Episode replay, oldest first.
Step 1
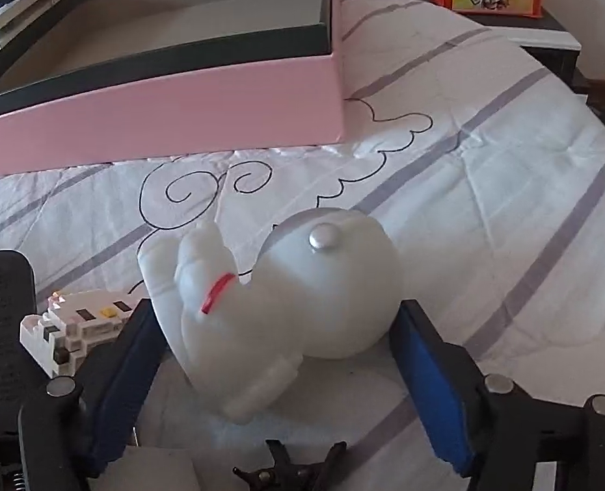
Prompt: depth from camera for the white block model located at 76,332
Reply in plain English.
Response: It's roughly 0.103 m from the lens.

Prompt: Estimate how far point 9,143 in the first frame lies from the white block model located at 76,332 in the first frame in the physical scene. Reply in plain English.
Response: My estimate is 0.171 m.

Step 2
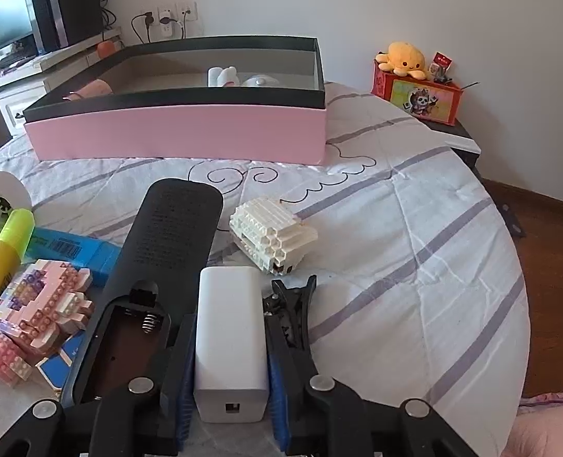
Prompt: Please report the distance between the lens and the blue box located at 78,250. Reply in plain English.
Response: 0.152 m or so.

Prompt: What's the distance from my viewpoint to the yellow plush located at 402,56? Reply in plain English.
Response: Around 0.976 m.

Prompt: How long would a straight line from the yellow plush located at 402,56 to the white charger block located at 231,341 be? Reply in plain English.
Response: Estimated: 1.192 m.

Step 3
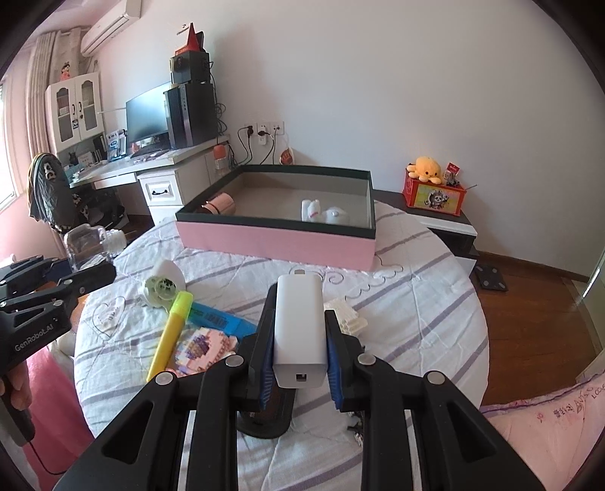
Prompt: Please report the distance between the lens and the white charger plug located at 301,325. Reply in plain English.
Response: It's about 0.099 m away.

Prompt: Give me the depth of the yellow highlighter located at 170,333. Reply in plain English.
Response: Roughly 0.184 m from the viewpoint.

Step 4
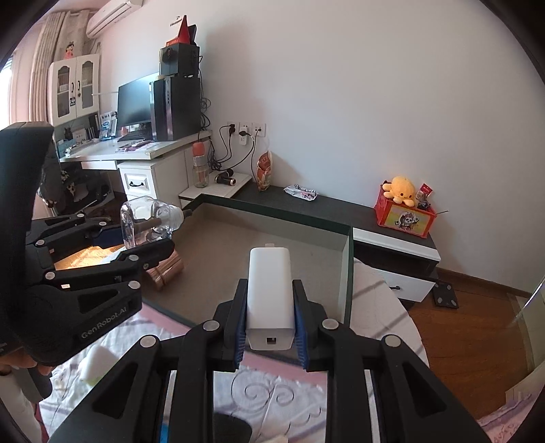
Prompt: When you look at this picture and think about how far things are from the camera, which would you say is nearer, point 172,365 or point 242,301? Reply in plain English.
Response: Point 172,365 is closer to the camera.

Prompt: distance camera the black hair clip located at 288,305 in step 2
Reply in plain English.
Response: The black hair clip located at 288,305 in step 2 sits about 0.139 m away.

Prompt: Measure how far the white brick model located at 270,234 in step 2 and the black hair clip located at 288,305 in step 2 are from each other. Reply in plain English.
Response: They're about 0.035 m apart.

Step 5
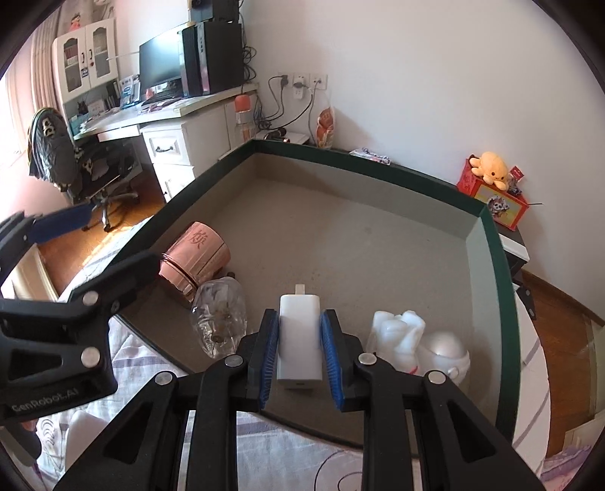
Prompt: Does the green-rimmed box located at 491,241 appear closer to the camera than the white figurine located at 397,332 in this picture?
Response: No.

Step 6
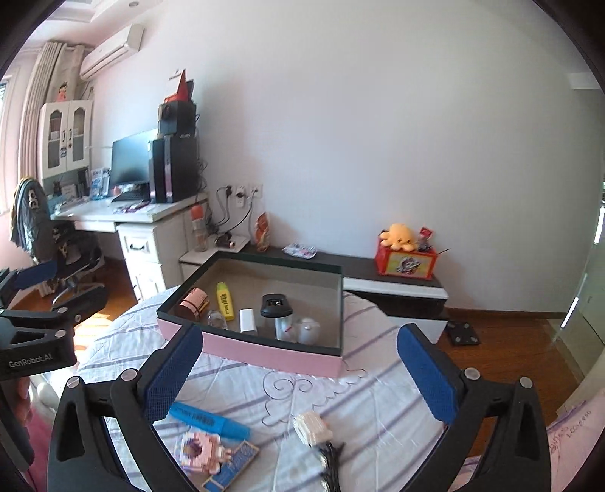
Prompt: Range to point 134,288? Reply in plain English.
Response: The depth is 1.145 m.

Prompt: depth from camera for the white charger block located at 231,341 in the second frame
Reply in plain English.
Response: I'd say 0.095 m.

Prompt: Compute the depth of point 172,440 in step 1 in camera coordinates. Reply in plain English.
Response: The depth is 0.111 m.

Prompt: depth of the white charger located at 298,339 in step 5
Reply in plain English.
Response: Approximately 0.114 m.

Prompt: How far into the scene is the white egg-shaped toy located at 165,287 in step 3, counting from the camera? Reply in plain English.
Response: Close to 0.227 m.

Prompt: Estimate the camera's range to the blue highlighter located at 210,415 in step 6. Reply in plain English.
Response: It's roughly 0.213 m from the lens.

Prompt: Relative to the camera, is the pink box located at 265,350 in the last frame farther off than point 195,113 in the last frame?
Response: No.

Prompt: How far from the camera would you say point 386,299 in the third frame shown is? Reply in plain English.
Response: Its depth is about 0.242 m.

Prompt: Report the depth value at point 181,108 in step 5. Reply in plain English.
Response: It's about 0.644 m away.

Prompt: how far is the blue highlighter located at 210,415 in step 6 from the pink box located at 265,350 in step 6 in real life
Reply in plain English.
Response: Just about 0.114 m.

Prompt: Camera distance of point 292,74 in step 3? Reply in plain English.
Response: Looks like 1.005 m.

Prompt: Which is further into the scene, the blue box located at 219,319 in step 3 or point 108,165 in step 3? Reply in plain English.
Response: Point 108,165 in step 3 is the more distant one.

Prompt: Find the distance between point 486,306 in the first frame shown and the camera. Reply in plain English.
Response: I'd say 0.123 m.

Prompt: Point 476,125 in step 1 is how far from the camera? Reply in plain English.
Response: That's 0.176 m.

